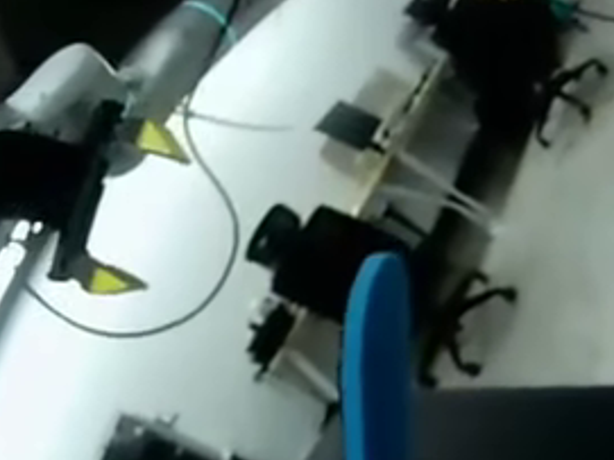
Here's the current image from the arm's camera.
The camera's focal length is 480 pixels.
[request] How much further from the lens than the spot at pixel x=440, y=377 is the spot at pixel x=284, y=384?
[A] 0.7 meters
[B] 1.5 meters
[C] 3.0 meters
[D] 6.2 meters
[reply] A
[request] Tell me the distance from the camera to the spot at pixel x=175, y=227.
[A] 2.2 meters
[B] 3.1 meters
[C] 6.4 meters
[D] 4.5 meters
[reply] B
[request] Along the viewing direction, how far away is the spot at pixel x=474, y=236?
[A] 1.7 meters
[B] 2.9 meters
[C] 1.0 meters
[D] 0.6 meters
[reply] B
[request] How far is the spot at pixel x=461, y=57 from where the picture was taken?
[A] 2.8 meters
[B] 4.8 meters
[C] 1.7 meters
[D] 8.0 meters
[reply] A
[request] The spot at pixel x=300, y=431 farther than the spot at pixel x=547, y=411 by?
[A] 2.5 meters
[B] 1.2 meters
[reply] A
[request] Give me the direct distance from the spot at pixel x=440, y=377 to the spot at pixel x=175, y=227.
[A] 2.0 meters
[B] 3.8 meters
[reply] A
